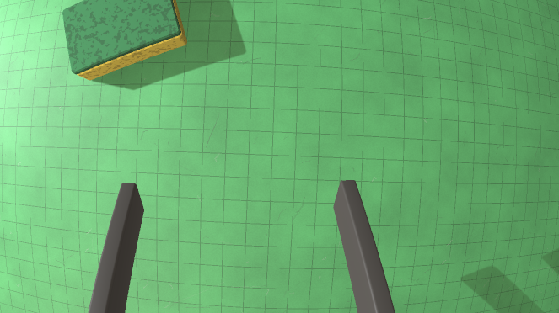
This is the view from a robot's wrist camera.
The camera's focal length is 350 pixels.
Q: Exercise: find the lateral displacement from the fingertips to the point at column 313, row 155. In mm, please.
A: 54 millimetres right
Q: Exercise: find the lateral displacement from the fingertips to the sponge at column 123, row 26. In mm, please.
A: 81 millimetres left
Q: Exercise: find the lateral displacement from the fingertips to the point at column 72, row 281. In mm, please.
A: 146 millimetres left
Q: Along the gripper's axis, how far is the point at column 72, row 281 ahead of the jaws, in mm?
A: 35 millimetres
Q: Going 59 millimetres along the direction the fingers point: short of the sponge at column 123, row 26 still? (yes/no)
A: yes
